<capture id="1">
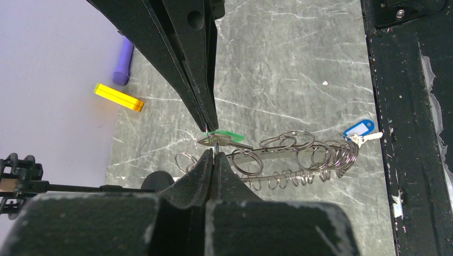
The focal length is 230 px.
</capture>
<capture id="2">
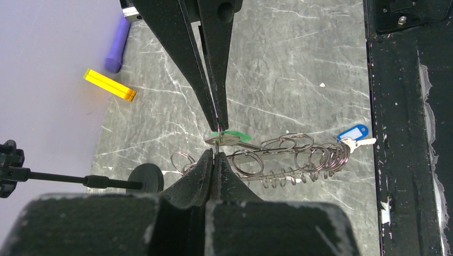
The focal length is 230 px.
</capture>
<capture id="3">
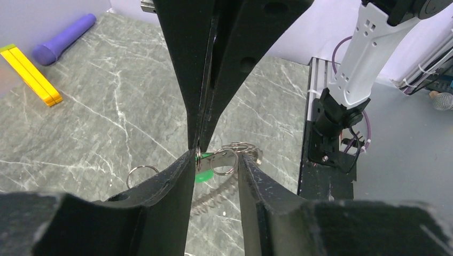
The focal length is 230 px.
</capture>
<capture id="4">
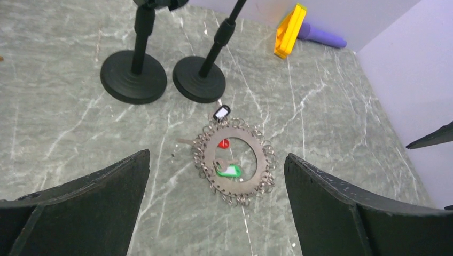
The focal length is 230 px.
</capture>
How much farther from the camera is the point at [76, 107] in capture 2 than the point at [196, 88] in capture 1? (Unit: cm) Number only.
51.0
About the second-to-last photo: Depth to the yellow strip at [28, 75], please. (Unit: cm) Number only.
49.7
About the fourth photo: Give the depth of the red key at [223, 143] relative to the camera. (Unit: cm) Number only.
42.8
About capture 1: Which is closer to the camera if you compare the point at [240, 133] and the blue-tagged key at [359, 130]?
blue-tagged key at [359, 130]
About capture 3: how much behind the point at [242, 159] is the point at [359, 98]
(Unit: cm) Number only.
29.4
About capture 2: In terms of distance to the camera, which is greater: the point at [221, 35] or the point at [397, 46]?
point at [397, 46]
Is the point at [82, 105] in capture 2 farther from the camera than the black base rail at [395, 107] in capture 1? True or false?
true
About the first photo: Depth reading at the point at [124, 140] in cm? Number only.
69.2
